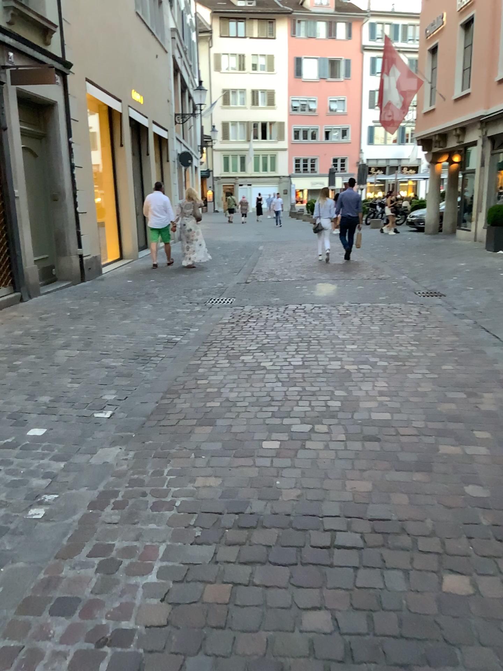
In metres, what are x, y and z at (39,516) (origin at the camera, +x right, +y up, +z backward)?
(-0.91, -0.81, -2.42)

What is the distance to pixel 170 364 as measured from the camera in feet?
15.0

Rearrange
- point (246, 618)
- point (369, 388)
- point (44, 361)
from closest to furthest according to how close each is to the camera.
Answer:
point (246, 618), point (369, 388), point (44, 361)

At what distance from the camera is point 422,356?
15.0ft

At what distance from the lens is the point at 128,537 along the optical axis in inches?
87.4

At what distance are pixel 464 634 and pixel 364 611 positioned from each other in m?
0.30

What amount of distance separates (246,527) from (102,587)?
1.95 ft

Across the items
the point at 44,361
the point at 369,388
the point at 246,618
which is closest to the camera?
the point at 246,618

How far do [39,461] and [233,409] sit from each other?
1.20 meters

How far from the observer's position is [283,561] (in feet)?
6.67

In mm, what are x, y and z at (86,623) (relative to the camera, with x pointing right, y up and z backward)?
(-522, -942, -1779)

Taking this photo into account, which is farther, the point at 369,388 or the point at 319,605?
the point at 369,388

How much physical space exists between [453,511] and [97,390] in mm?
2570

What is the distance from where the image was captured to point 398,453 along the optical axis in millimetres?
2865

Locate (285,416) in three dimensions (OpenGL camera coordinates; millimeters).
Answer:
(214, -541, -3408)

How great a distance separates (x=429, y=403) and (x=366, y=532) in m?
1.55

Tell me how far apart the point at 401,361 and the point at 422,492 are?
205 cm

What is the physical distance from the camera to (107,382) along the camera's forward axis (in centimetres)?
414

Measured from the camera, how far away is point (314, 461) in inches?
110

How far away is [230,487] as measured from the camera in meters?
2.58

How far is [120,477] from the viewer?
2.73 meters

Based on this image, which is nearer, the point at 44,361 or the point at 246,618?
the point at 246,618
